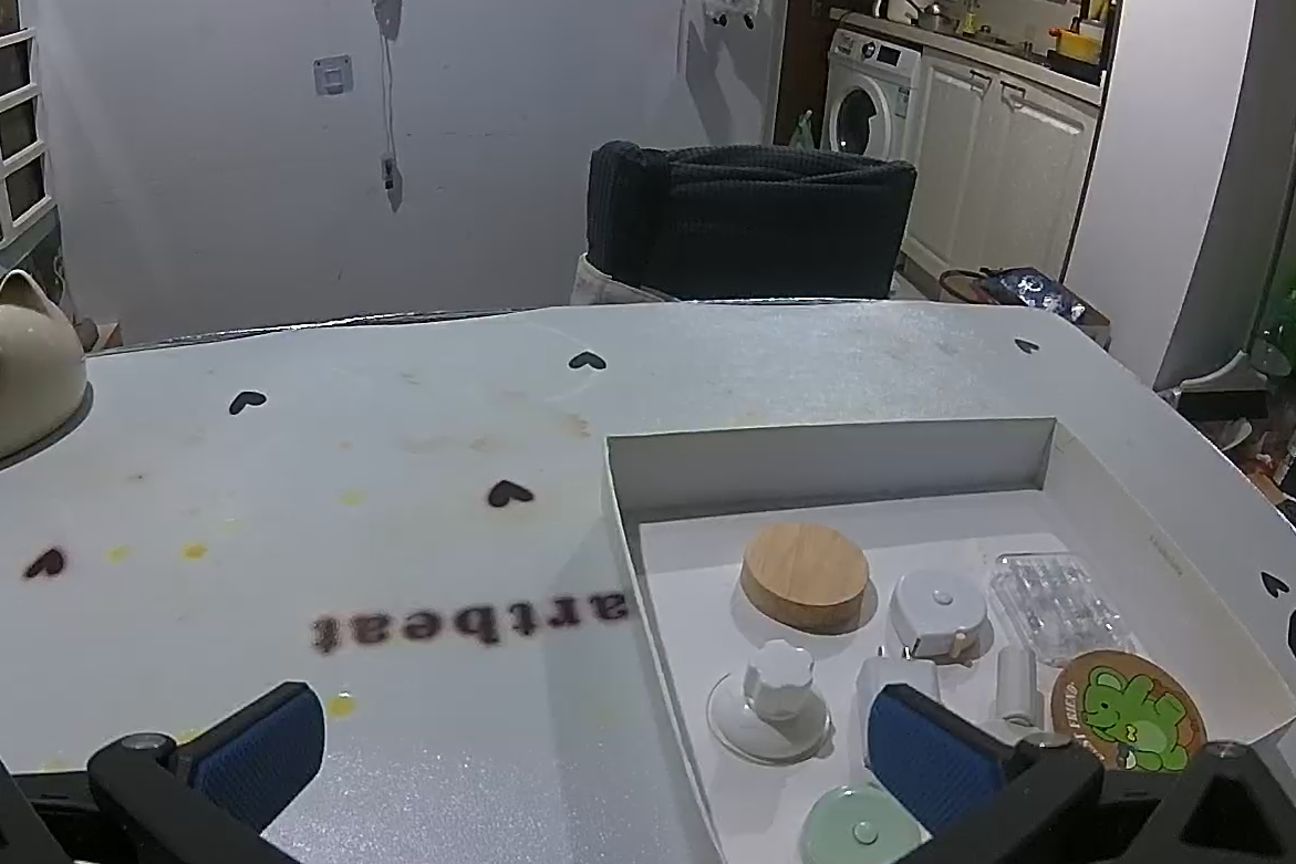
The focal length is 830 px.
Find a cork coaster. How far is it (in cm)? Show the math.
Position in the image: (804, 578)
Endpoints: (744, 560), (864, 590)
Size in pixels = √((864 - 744)² + (590 - 560)²) = 124 px
True size ≈ 6.4 cm
Depth = focal length · true size / size in pixels = 830 · 6.4 / 124 = 42.8 cm
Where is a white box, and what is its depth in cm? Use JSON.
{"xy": [920, 492], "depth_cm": 50.0}
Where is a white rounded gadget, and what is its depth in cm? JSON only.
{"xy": [766, 712], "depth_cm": 33.8}
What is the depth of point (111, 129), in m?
0.990
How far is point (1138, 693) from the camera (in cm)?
35.3
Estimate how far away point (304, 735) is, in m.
0.128
